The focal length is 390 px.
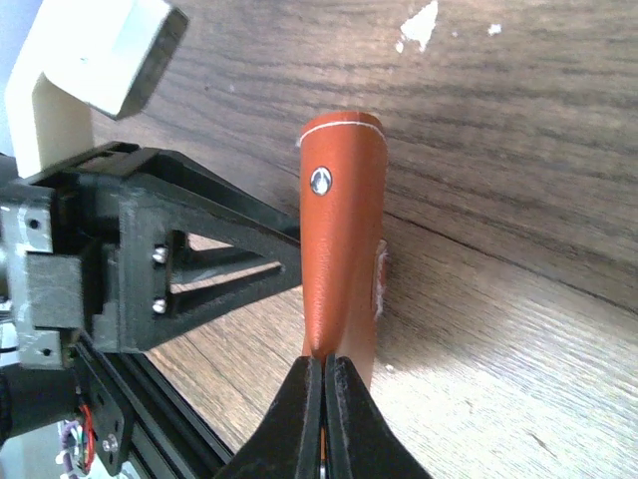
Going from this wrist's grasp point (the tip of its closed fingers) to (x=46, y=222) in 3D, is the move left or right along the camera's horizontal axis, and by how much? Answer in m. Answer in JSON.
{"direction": "left", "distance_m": 0.081}

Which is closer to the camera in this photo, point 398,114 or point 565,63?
point 565,63

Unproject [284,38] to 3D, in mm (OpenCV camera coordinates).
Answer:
(-18, -109, 209)

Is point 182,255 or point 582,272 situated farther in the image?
point 182,255

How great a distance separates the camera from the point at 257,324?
0.751 feet

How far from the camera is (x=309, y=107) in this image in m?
0.20

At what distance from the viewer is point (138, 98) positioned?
133mm

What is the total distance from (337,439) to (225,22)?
25.2 cm

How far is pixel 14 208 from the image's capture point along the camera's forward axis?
0.361 feet

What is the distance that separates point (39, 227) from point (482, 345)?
0.513 feet

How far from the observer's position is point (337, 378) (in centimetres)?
8.1

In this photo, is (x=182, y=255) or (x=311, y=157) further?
(x=182, y=255)

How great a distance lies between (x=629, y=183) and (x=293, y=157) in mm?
143

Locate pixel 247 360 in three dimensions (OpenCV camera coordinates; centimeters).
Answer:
(-4.2, 7.3, 23.5)

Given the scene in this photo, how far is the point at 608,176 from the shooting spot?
12.3 cm

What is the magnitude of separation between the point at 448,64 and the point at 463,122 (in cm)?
2.5

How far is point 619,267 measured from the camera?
0.399 ft

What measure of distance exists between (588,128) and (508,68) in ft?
0.12

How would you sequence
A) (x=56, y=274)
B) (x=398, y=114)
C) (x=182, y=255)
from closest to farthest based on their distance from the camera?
(x=56, y=274) → (x=398, y=114) → (x=182, y=255)

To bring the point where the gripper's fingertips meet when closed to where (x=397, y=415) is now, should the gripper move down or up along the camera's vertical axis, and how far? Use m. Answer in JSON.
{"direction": "down", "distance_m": 0.044}

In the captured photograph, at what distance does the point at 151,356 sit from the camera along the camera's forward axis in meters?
0.31

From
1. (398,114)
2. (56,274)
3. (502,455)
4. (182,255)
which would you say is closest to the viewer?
(56,274)

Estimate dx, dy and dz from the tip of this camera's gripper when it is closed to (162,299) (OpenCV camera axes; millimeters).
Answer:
(-59, -12, 49)

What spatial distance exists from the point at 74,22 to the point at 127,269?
0.254ft

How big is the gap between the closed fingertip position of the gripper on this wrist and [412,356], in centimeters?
8.4

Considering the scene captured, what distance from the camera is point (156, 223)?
0.426 ft

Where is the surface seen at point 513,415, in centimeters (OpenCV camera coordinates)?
(7.3, 6.5, 14.2)
